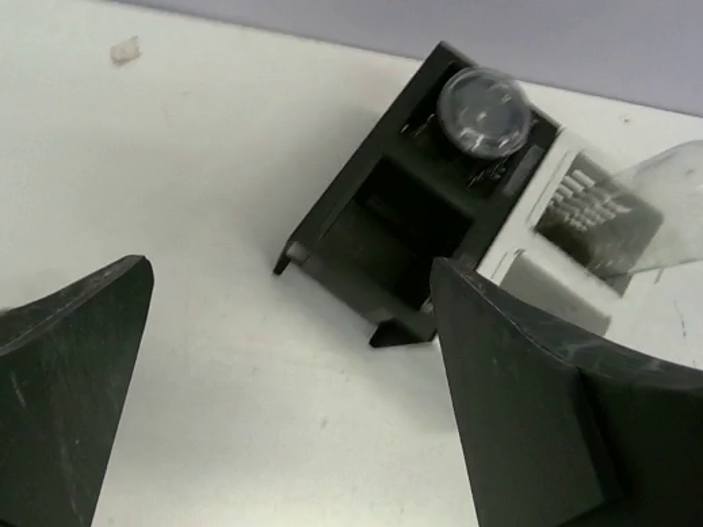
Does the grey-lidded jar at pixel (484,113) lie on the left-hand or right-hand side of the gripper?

Right

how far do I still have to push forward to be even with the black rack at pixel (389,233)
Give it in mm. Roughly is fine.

Approx. 190 millimeters

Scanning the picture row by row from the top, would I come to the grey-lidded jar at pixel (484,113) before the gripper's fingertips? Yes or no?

Yes

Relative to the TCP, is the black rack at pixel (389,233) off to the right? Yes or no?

Yes

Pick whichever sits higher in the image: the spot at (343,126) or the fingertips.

The spot at (343,126)

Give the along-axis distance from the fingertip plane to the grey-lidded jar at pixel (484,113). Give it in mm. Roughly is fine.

Approx. 181 millimeters

